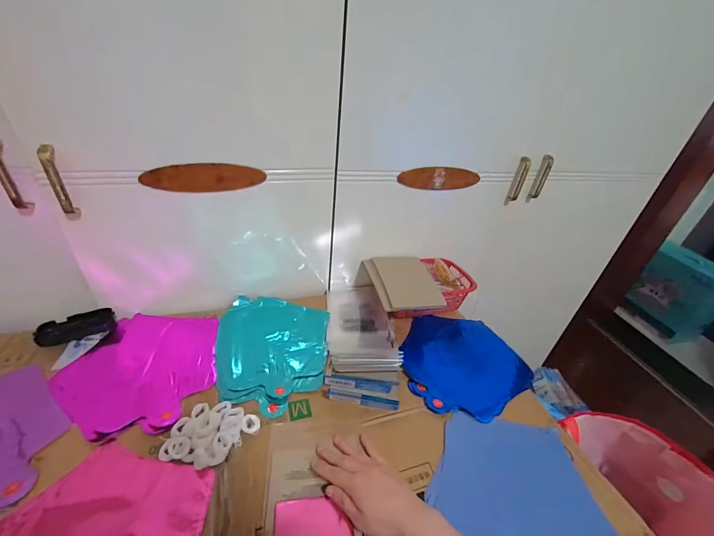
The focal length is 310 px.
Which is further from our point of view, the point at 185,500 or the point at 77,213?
the point at 77,213

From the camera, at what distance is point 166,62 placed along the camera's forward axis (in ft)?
1.875

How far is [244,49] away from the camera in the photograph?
0.632 metres

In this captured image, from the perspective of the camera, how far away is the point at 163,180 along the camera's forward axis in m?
0.527

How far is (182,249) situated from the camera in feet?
2.035

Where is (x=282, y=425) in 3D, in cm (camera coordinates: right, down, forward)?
(-11.0, 23.4, 46.5)

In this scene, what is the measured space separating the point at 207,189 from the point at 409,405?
508 mm

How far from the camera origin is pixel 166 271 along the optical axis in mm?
629

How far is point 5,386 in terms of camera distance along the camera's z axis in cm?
47.7

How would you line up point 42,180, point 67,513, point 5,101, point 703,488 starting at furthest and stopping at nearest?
1. point 703,488
2. point 42,180
3. point 5,101
4. point 67,513

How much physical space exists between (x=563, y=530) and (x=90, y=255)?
86.7 cm

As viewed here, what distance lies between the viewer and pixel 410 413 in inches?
19.84

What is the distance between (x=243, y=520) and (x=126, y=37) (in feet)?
2.429

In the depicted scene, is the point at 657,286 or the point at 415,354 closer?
the point at 415,354

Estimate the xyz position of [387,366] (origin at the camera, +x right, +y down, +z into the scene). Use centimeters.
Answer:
(5.5, 18.0, 57.4)

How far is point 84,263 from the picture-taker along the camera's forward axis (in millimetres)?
560

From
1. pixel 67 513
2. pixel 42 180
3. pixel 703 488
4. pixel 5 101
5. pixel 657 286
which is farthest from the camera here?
pixel 657 286

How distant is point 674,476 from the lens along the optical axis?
0.589 m

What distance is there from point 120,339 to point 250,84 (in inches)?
22.45

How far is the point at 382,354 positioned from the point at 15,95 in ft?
2.225

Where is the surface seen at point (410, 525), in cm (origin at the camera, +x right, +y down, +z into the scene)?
(5.9, 28.5, 34.8)

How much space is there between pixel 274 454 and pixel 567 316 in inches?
47.95

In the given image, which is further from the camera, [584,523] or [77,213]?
[77,213]
